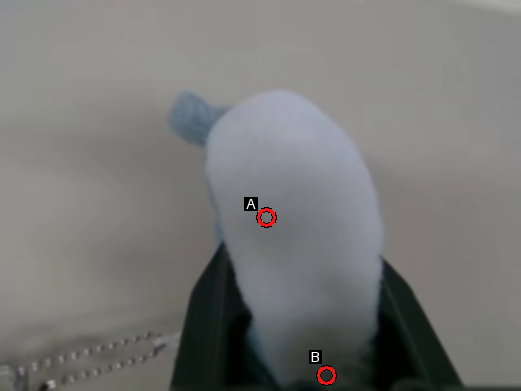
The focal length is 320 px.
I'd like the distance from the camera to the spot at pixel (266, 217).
Estimated at 6.1 cm.
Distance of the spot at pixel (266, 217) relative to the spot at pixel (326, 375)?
Somewhere around 3.2 cm.
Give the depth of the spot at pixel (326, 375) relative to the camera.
The spot at pixel (326, 375) sits about 6.0 cm away.
